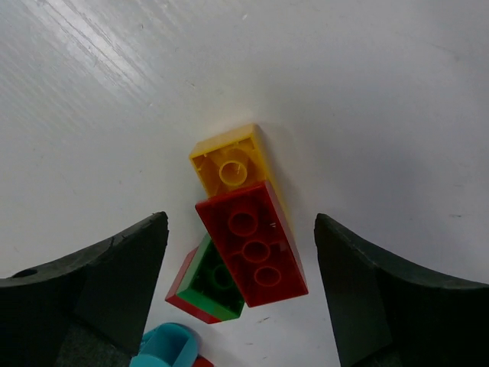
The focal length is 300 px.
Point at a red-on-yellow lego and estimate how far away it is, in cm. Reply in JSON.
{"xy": [230, 160], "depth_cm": 13.5}
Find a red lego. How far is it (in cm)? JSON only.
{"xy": [245, 222], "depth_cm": 13.3}
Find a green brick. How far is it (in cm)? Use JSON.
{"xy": [208, 286], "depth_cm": 15.2}
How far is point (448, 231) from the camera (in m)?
0.173
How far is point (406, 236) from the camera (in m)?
0.176
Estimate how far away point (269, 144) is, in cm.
15.6
